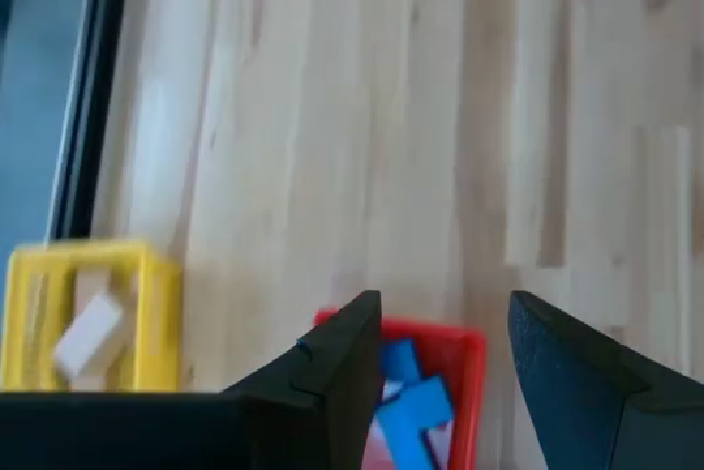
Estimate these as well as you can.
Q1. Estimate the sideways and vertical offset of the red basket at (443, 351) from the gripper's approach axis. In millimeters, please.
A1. You'd move 12 mm right and 135 mm down.

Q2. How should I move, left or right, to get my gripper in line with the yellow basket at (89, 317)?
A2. Easy: left.

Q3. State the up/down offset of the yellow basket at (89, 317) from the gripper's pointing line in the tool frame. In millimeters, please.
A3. Just 107 mm down.

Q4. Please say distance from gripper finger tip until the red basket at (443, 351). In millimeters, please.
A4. roughly 222 mm

